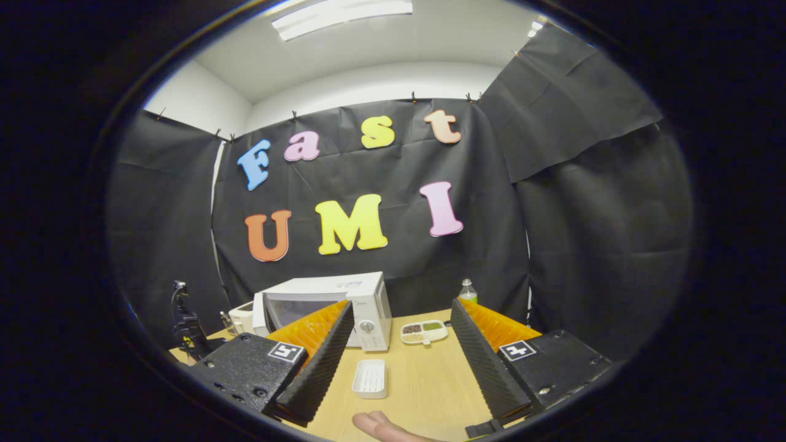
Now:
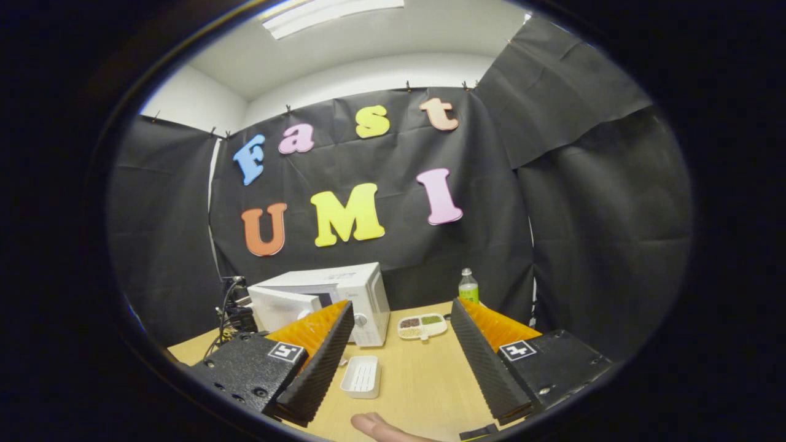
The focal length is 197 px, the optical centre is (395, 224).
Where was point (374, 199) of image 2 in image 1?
[378, 210]
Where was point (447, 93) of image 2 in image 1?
[451, 105]
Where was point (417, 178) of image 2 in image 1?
[420, 190]
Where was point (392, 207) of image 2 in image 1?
[395, 218]
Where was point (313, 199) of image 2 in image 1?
[317, 207]
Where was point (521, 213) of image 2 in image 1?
[518, 226]
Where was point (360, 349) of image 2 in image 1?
[366, 353]
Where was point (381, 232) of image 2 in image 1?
[384, 242]
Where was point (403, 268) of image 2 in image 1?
[404, 277]
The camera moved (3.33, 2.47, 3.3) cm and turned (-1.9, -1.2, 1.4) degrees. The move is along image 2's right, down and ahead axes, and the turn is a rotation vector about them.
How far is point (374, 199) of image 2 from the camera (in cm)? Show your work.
Same point in image 1: (378, 210)
Lens distortion: small
With the camera's turn undone = (378, 210) rotated by (1.9, 1.2, -1.4) degrees = (382, 204)
Shift in x = 382 − 374 = 8 px, too small to triangulate
Estimated depth ≈ 91.8 cm
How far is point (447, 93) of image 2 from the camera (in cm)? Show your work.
Same point in image 1: (451, 105)
Lens distortion: too large to triangulate
Estimated depth ≈ 92.4 cm
